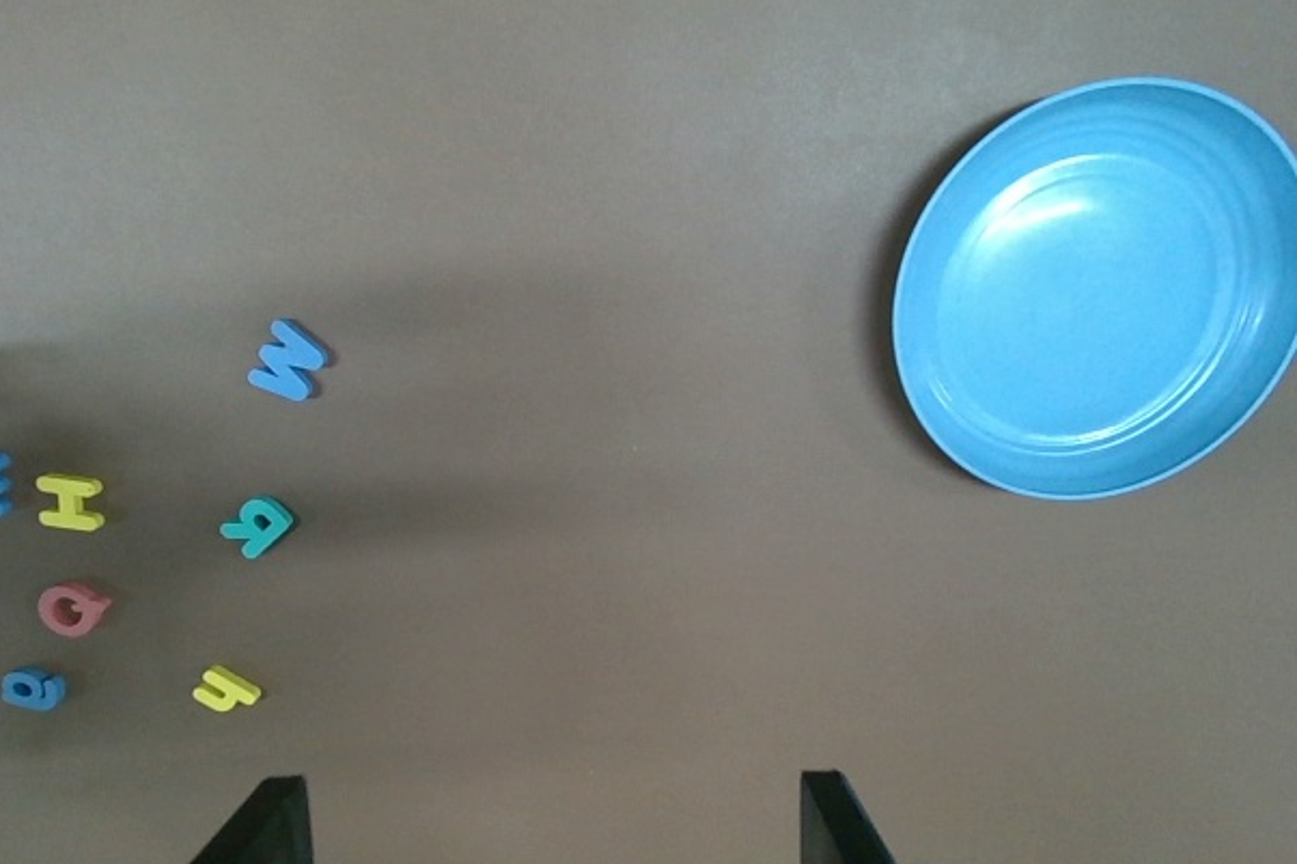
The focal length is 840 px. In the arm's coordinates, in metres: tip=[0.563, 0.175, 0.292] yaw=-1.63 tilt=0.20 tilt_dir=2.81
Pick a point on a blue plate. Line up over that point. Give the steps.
Blue plate: pixel (1097, 285)
Where the gripper would land: (614, 426)
Error right in the image ≈ 0.241 m
Error up in the image ≈ 0.071 m
Image right, in the arm's axes = (cos(yaw), sin(yaw)) = (cos(-1.63), sin(-1.63)) = (-0.059, -0.998)
Image up, in the arm's axes = (-sin(yaw), cos(yaw)) = (0.998, -0.059)
Move = error right · image right + error up · image up = 0.241 · (-0.059, -0.998) + 0.071 · (0.998, -0.059) = (0.057, -0.245) m
Goal = tip + move = (0.563, 0.175) + (0.057, -0.245) = (0.620, -0.070) m
Length of the move = √(0.057² + (-0.245)²) = 0.252 m
Lined up already (within 0.02 m)? 0.252 ≥ 0.02, so no
